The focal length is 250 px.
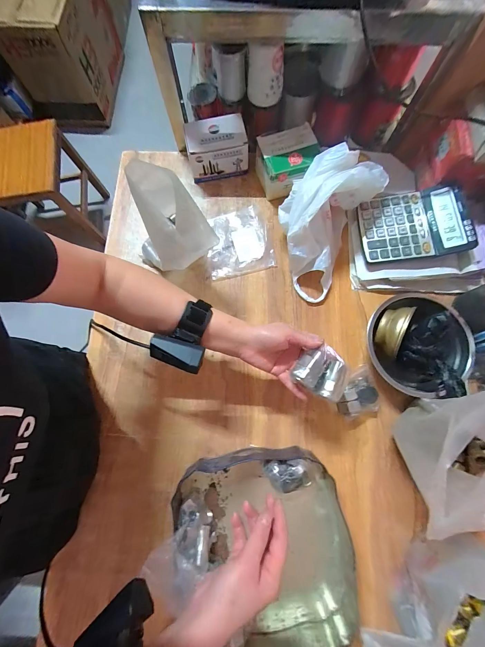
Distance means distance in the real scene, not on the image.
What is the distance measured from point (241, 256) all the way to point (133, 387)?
328mm

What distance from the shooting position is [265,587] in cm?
25.1

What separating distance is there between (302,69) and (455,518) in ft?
2.564

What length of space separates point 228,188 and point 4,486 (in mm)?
580

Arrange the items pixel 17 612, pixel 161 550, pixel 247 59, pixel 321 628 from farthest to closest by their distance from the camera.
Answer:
pixel 17 612 > pixel 247 59 > pixel 321 628 > pixel 161 550

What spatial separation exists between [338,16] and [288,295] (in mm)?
429

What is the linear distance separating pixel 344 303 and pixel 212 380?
0.977 ft

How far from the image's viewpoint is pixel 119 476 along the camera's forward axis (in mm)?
434

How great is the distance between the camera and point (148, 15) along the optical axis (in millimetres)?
375

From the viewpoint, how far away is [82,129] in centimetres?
155.2

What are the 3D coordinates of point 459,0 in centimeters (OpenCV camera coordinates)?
(31.5, -46.8, 36.7)

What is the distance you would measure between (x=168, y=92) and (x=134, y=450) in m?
0.676

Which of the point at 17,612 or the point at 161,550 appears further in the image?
the point at 17,612

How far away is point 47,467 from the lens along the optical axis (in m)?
0.277

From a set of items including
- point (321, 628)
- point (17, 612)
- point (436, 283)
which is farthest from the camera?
point (17, 612)

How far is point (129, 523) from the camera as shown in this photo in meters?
0.416

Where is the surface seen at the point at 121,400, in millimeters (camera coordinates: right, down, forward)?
(-222, 141, 464)

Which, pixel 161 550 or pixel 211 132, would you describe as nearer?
pixel 161 550

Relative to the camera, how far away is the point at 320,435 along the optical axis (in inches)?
17.37

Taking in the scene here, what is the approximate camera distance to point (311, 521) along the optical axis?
0.413 meters

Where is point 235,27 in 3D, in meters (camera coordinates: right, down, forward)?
(-0.011, -0.461, 0.394)

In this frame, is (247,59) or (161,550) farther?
(247,59)

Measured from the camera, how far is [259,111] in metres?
0.550
